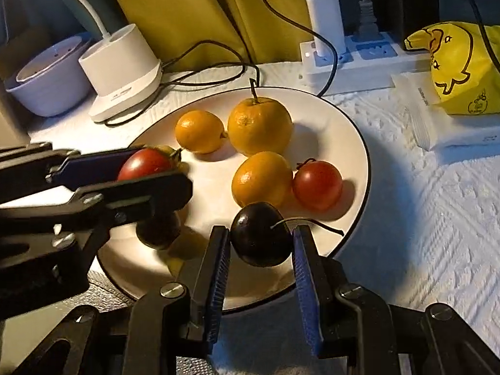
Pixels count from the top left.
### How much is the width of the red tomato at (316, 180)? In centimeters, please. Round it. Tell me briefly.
The width across the red tomato at (316, 180) works out to 3 cm.

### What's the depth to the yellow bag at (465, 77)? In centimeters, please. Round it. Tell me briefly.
The distance from the camera to the yellow bag at (465, 77) is 16 cm.

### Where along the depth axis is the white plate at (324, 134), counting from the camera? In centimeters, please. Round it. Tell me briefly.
In camera coordinates, the white plate at (324, 134) has a depth of 20 cm.

